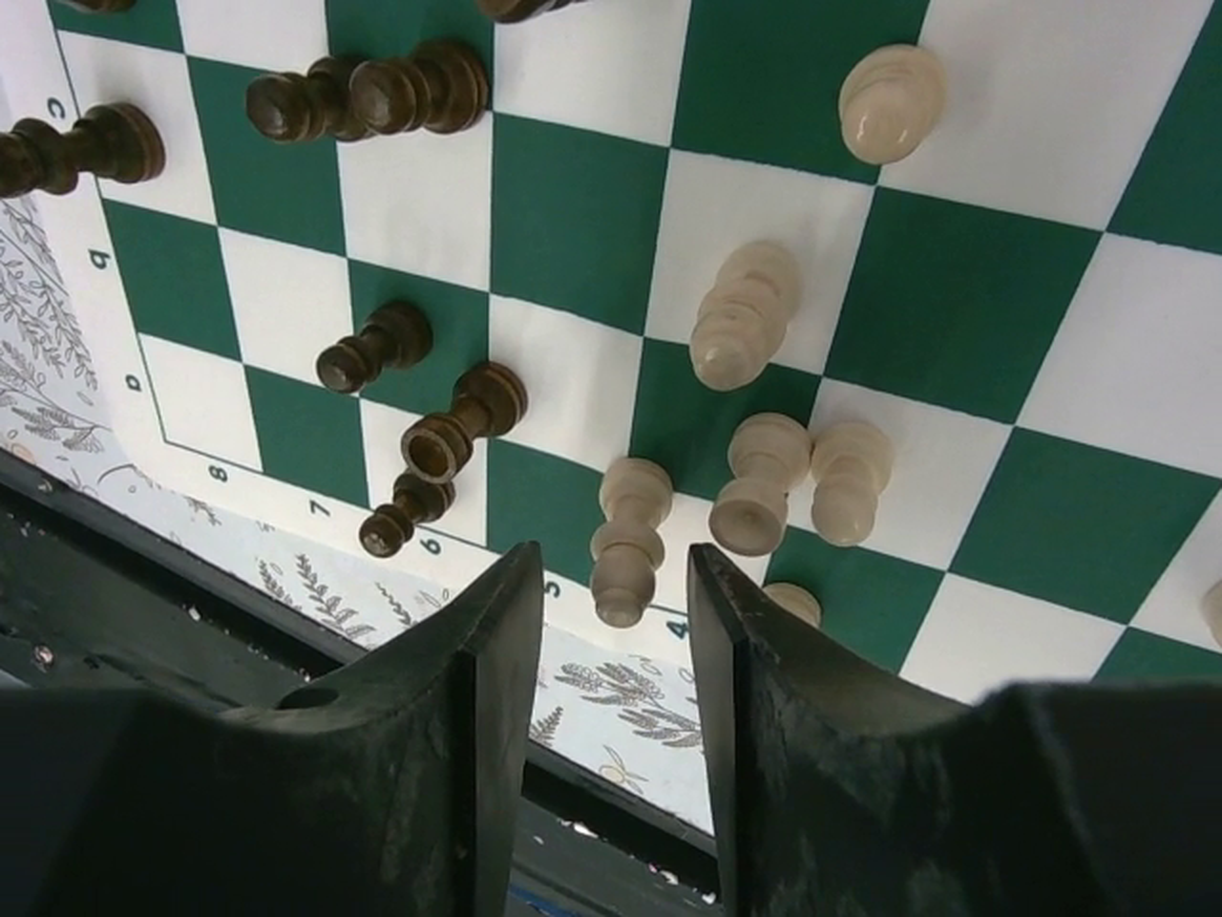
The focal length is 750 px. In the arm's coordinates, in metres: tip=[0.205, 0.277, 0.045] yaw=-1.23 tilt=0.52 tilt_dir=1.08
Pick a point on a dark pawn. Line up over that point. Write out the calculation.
Dark pawn: at (396, 335)
Where the gripper would land: (609, 563)
Offset right in the image ≈ -0.059 m
Offset up in the image ≈ 0.035 m
Image right, in the arm's axes = (cos(yaw), sin(yaw)) = (cos(-1.23), sin(-1.23)) = (0.334, -0.942)
Image up, in the arm's axes = (-sin(yaw), cos(yaw)) = (0.942, 0.334)
Move = offset right × image right + offset up × image up = -0.059 × (0.334, -0.942) + 0.035 × (0.942, 0.334) = (0.013, 0.067) m
New position = tip + move = (0.205, 0.277) + (0.013, 0.067) = (0.218, 0.344) m
Length of the move = √(0.013² + 0.067²) = 0.068 m
Lined up already (within 0.02 m)? 0.068 ≥ 0.02, so no
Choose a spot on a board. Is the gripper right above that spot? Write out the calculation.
Board: at (1012, 285)
Where the gripper would land: (609, 563)
Offset right in the image ≈ 0.064 m
Offset up in the image ≈ 0.054 m
Image right, in the arm's axes = (cos(yaw), sin(yaw)) = (cos(-1.23), sin(-1.23)) = (0.334, -0.942)
Image up, in the arm's axes = (-sin(yaw), cos(yaw)) = (0.942, 0.334)
Move = offset right × image right + offset up × image up = 0.064 × (0.334, -0.942) + 0.054 × (0.942, 0.334) = (0.072, -0.042) m
New position = tip + move = (0.205, 0.277) + (0.072, -0.042) = (0.277, 0.235) m
Length of the move = √(0.072² + (-0.042)²) = 0.083 m
Lined up (within 0.02 m)? 0.083 ≥ 0.02, so no
